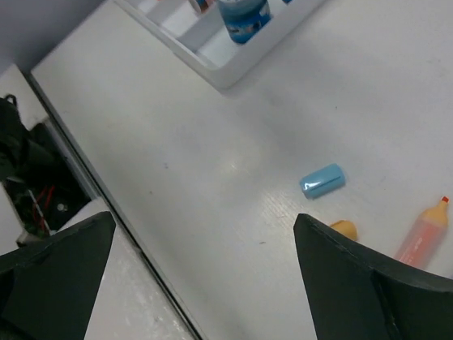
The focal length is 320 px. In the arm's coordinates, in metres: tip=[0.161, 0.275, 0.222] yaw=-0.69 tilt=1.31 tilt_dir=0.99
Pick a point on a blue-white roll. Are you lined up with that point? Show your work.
Blue-white roll: at (244, 8)
Going straight down, the gripper lands at: (280, 275)
Gap right in the picture ≈ -0.009 m
Gap up in the picture ≈ 0.313 m
Picture right, in the arm's axes = (cos(yaw), sin(yaw)) = (cos(-0.69), sin(-0.69)) = (0.771, -0.637)
Picture up, in the arm's axes = (-sin(yaw), cos(yaw)) = (0.637, 0.771)
Move = gap right × picture right + gap up × picture up = -0.009 × (0.771, -0.637) + 0.313 × (0.637, 0.771) = (0.192, 0.247) m
Target = tip + move = (0.161, 0.275) + (0.192, 0.247) = (0.353, 0.522) m
Distance to move = √(0.192² + 0.247²) = 0.313 m
Lined up (within 0.02 m)? 0.313 ≥ 0.02, so no
